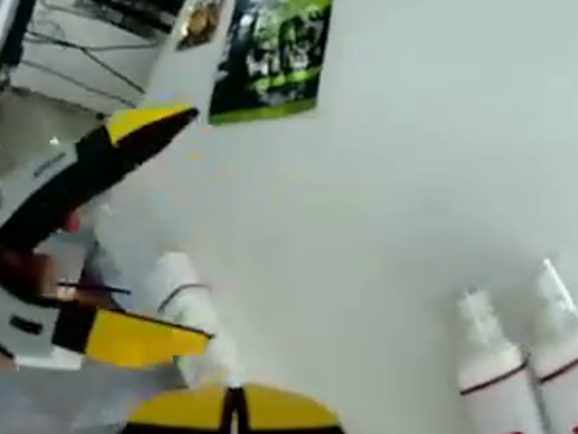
- Compute the depth of the point at 244,112 in camera coordinates. Reply in plain English.
- By my estimate, the point at 244,112 is 0.284 m from the camera.
- At what distance from the camera does the point at 265,212 appear? Reply in plain English.
- The distance between the lens and the point at 265,212 is 0.254 m.
- please estimate depth for the point at 81,83
Reply in plain English.
- From where the picture was taken, the point at 81,83 is about 1.565 m away.
